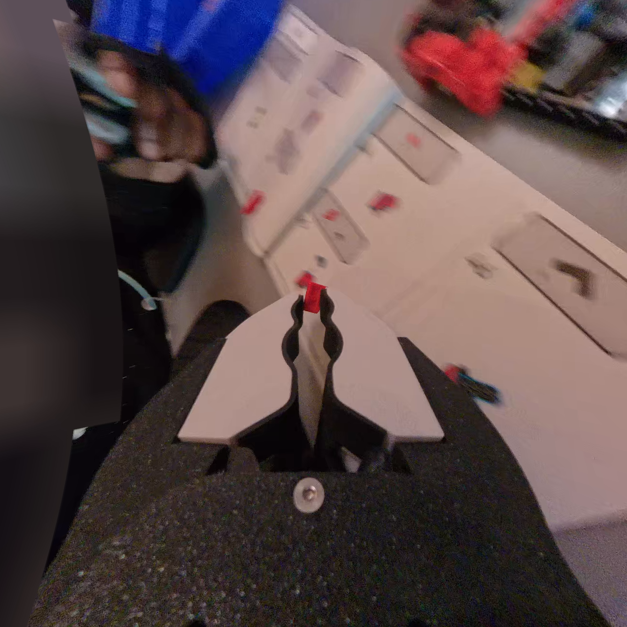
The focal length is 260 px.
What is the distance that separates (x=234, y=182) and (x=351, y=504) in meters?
0.270

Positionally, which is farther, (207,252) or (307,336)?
(207,252)

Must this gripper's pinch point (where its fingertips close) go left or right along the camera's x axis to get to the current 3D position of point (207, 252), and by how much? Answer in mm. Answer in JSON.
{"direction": "left", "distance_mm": 108}

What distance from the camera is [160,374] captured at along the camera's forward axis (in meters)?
0.276

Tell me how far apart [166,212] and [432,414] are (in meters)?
0.340

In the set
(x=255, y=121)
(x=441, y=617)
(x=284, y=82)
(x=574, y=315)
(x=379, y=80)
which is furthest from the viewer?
(x=255, y=121)

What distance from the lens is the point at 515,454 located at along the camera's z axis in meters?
0.091

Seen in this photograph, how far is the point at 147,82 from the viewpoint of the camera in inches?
6.61

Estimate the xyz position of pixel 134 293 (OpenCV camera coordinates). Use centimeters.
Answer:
(-21.7, -2.4, 31.9)

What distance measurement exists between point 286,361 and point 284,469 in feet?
0.293

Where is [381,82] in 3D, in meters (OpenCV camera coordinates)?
(0.035, -0.120, 0.136)

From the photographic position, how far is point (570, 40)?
0.091m

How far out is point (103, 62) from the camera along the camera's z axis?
150mm

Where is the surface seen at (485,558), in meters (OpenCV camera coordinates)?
(0.027, 0.039, 0.042)

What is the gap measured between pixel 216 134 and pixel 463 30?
0.267m

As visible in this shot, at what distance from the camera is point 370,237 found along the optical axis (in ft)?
0.465

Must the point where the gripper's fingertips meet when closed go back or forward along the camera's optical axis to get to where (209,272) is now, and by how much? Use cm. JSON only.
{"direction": "forward", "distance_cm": 11.8}

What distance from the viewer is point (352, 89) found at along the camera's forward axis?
0.145m

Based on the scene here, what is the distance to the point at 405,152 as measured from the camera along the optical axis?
0.135m

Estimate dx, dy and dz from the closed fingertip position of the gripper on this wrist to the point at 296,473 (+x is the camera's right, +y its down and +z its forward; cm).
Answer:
(-0.2, 4.2, -9.1)

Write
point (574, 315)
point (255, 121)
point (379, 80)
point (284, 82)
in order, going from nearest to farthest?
point (574, 315)
point (379, 80)
point (284, 82)
point (255, 121)

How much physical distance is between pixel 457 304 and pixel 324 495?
0.299 ft

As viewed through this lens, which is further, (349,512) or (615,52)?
(615,52)

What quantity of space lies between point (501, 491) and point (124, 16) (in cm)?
52.1

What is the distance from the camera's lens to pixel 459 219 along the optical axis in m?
0.113

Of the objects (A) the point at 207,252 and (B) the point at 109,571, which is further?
(A) the point at 207,252

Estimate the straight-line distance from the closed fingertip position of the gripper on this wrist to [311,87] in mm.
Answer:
160
